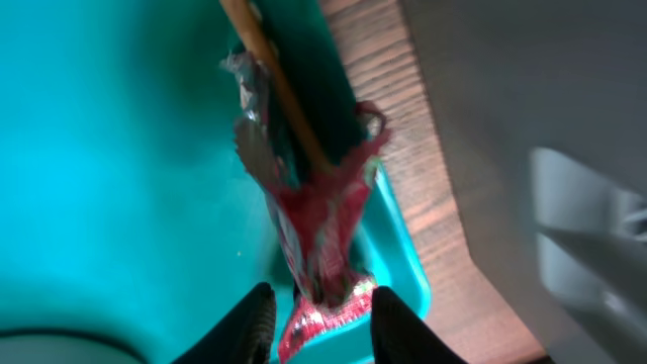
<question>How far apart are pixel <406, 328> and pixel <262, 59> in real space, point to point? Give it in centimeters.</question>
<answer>8.0 cm</answer>
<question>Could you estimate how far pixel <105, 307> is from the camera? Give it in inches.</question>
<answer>5.9 in</answer>
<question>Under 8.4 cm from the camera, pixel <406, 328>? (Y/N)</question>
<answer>Y</answer>
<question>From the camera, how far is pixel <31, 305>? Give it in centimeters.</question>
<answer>14.3 cm</answer>
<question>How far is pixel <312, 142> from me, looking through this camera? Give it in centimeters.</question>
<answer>11.4 cm</answer>
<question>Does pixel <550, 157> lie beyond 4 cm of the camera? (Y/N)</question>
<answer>Y</answer>
